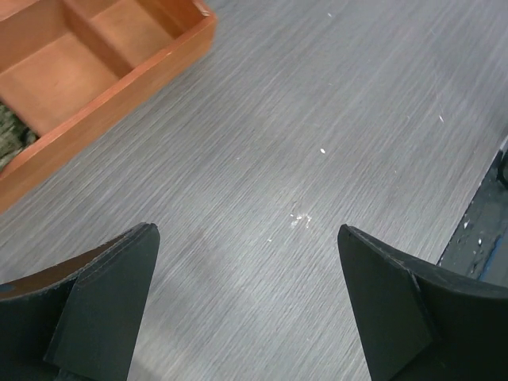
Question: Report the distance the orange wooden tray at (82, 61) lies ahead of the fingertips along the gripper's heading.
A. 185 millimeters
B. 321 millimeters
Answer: A

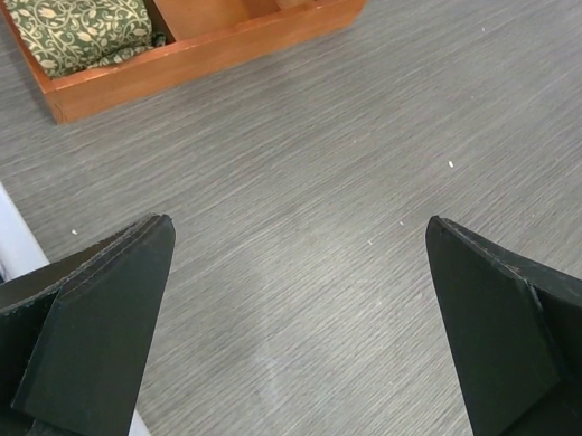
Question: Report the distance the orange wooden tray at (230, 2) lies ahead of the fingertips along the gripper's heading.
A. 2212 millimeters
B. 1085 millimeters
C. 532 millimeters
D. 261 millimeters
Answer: D

